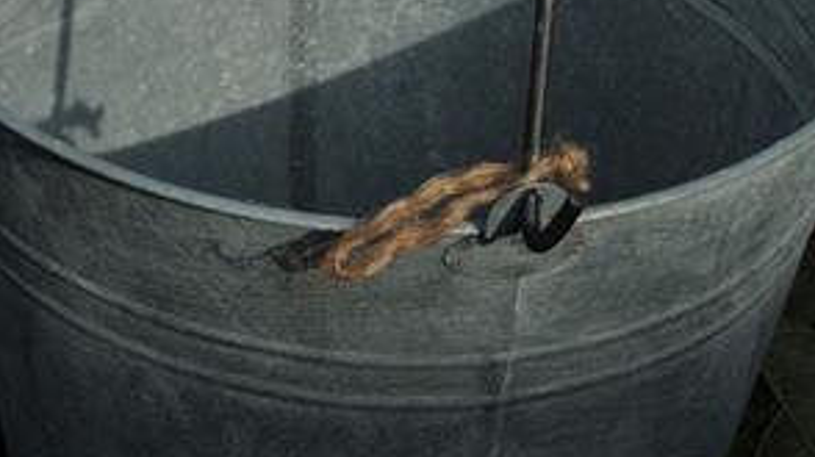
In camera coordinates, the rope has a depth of 0.84 m.
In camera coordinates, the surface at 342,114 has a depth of 1.18 m.
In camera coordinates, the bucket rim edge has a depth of 0.84 m.
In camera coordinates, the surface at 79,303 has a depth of 0.92 m.
